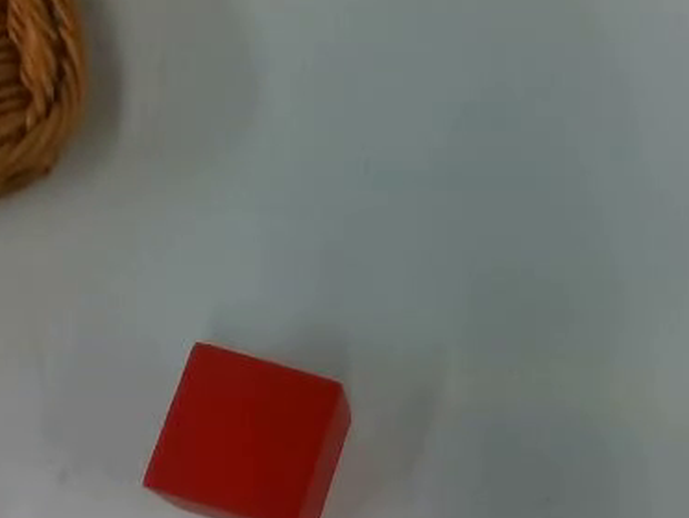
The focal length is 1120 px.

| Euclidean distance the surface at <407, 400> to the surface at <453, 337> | 1.1 inches |
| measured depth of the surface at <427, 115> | 17.2 inches |
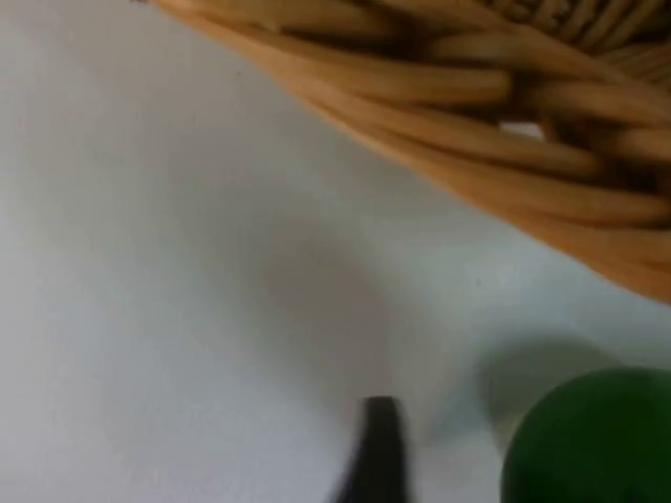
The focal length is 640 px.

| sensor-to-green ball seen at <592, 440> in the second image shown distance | 3.7 inches |
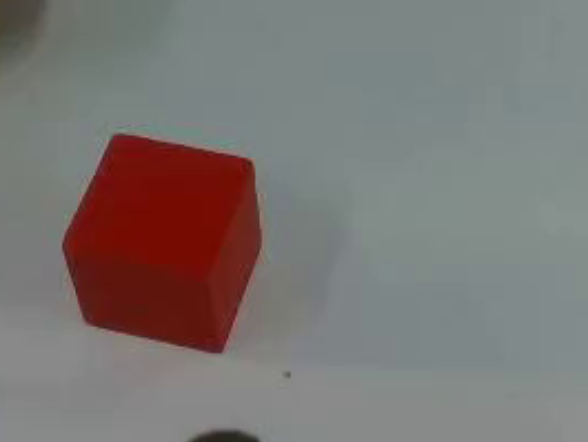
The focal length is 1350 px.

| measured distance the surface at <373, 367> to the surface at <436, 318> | 1.1 inches |
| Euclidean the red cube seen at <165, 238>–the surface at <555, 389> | 5.4 inches |
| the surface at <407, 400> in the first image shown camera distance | 15.6 inches |
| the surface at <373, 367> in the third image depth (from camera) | 17.7 inches |
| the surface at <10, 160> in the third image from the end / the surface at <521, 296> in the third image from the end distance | 7.1 inches |
